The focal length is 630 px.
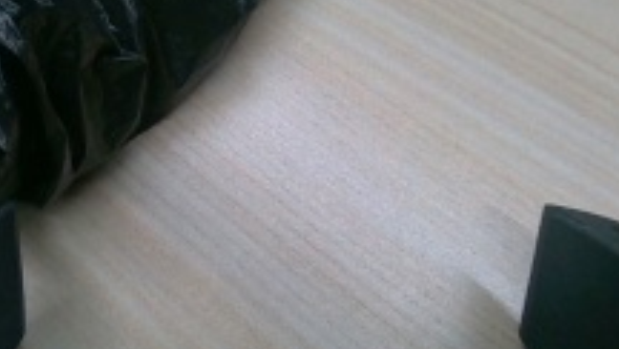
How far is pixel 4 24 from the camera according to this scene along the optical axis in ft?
0.270

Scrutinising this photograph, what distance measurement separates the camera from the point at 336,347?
0.344 feet

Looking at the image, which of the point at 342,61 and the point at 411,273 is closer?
the point at 411,273

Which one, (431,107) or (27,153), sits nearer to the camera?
(27,153)

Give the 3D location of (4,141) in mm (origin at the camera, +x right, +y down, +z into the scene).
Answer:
(-44, -5, 84)

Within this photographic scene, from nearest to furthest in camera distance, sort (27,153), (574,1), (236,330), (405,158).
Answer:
(27,153)
(236,330)
(405,158)
(574,1)

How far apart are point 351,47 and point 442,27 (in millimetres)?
21

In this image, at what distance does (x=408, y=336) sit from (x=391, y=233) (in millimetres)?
19

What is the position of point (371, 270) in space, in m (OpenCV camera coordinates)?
(0.010, 0.017, 0.112)

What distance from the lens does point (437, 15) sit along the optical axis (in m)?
0.144

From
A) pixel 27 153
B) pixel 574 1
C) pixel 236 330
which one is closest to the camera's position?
pixel 27 153

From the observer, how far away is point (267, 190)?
117 mm

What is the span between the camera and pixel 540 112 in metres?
0.134

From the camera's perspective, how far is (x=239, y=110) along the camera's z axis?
4.90 inches

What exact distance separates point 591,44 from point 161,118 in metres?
0.094

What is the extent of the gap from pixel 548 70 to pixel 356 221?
5.6 centimetres

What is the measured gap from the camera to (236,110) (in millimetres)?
124

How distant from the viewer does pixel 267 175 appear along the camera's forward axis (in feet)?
0.388

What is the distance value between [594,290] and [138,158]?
0.077 m

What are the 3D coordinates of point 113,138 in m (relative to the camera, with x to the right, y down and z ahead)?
(-0.034, -0.006, 0.105)

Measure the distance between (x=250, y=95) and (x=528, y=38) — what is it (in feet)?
0.204

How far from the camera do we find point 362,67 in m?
0.134

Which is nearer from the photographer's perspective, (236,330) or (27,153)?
(27,153)
